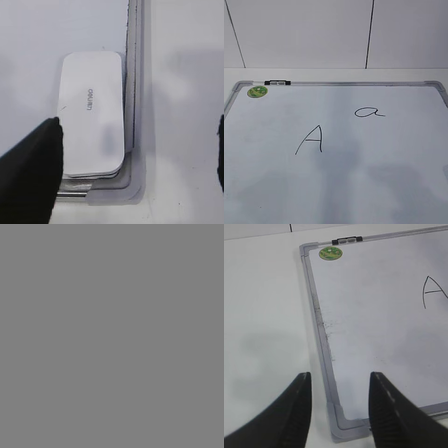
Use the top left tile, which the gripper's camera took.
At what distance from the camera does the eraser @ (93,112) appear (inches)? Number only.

11.5

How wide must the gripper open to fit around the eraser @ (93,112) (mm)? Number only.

60

